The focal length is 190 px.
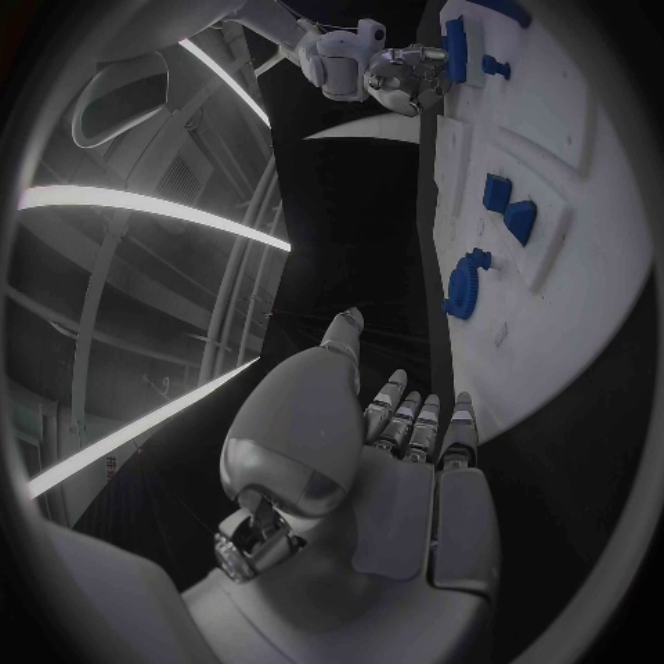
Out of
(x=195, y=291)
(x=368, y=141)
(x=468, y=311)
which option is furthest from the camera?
(x=195, y=291)

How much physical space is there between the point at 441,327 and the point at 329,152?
1220 mm

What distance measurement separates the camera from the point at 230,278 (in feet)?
6.573

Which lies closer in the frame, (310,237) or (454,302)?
(454,302)

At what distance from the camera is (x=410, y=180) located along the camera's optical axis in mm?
1056

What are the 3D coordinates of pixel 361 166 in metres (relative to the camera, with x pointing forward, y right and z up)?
(1.065, 0.182, 0.895)

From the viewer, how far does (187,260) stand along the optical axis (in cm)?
175.7

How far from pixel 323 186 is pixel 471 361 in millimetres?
1439

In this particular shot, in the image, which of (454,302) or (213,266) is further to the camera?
(213,266)

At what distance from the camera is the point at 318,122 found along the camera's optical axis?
2.847 ft

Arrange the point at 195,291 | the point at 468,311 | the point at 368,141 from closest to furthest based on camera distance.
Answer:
the point at 468,311
the point at 368,141
the point at 195,291

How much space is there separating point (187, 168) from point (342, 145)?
77.13 inches

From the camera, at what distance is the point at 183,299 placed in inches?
67.11

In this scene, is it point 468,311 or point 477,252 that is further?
point 468,311

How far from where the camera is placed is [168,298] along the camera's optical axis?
5.072 feet

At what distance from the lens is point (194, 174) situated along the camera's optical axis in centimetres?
161.1

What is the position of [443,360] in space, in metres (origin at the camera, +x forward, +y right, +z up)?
(0.274, 0.176, -0.034)

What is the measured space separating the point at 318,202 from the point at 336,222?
208 mm

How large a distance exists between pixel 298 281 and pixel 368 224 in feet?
2.408

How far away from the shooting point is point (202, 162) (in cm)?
164.9

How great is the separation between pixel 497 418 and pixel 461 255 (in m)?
0.162

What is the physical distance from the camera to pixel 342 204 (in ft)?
4.432

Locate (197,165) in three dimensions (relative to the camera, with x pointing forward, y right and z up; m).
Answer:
(1.595, -1.684, 1.658)
